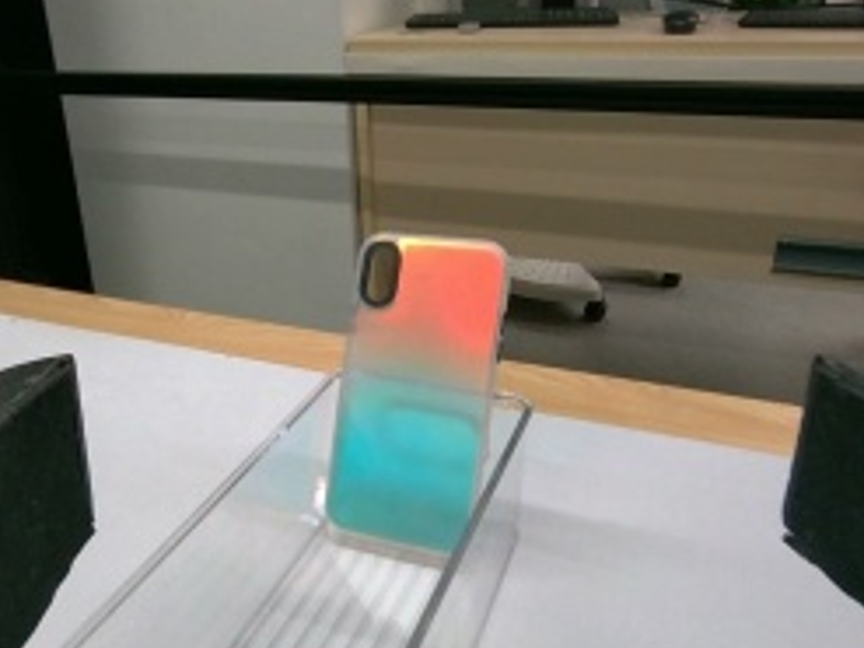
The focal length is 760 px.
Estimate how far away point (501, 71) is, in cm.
135.2
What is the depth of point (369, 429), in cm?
36.1
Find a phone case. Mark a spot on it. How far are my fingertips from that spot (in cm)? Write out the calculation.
Where the fingertips would meet: at (429, 379), depth: about 11.2 cm
Phone case: at (418, 390), depth: about 35.3 cm
Forward = object depth - fingertip depth = 35.3 - 11.2 = 24.1 cm
Right of the fingertips: about 1.4 cm
Down from the fingertips: about 1.9 cm
Straight-line distance = sqrt(forward^2 + right^2 + down^2) = sqrt(24.1^2 + 1.4^2 + 1.9^2) = 24.2 cm
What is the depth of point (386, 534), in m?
0.357
